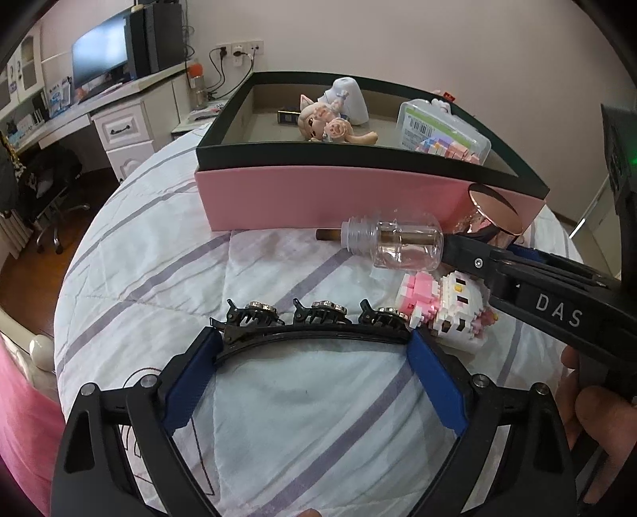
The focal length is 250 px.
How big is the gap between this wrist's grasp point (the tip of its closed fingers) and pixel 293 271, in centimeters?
3.2

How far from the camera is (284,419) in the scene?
0.086 m

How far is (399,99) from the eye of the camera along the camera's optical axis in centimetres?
27.3

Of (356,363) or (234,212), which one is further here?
(234,212)

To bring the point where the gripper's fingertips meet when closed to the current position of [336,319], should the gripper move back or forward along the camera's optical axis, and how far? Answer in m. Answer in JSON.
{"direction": "back", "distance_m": 0.022}

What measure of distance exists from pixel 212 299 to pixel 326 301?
58 mm

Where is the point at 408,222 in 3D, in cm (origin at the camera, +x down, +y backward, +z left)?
(-2.3, -13.8, -5.7)

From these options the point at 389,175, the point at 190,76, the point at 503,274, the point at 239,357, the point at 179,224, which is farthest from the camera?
the point at 190,76

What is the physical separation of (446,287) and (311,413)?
3.42 inches

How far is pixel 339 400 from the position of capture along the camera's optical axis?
93mm

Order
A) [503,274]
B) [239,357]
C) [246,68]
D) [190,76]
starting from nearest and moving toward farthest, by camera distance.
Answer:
[503,274] → [239,357] → [190,76] → [246,68]

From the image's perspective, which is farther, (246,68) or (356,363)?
(246,68)

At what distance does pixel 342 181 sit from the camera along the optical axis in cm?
12.7

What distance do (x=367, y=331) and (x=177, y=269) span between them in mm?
107

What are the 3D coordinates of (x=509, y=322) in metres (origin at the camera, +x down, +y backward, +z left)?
(0.040, -0.121, -0.131)

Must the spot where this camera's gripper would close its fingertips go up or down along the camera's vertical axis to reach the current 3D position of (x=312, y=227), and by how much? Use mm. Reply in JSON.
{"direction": "up", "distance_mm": 56}

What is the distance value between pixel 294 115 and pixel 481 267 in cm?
23.5

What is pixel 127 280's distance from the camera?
11.6 centimetres

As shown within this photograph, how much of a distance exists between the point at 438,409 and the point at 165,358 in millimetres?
119

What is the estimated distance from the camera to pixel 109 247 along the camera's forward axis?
128mm

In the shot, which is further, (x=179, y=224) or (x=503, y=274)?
(x=179, y=224)

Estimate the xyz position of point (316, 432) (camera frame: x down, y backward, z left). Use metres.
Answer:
(0.071, -0.083, -0.002)

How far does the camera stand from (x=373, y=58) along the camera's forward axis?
891 mm

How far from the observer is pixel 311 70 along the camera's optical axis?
96.3cm

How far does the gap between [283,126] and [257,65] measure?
1.117 metres

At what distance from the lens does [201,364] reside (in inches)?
3.32

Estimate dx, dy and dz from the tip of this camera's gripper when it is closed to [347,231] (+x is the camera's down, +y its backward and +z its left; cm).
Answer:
(-5.2, -0.7, -2.0)
